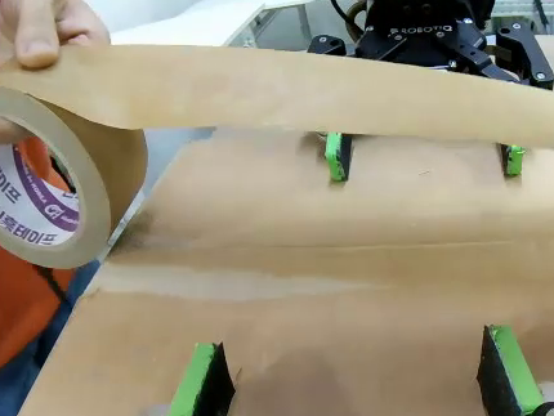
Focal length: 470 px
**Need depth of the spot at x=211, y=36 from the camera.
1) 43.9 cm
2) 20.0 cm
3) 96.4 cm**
3)

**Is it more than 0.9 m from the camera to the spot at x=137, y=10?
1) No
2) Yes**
2)

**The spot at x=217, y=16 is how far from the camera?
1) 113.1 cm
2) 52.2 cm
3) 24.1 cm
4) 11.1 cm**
1)

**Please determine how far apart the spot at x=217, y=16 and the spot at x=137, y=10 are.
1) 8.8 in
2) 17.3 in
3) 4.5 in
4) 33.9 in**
4)

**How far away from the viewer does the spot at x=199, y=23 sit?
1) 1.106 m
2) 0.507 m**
1)

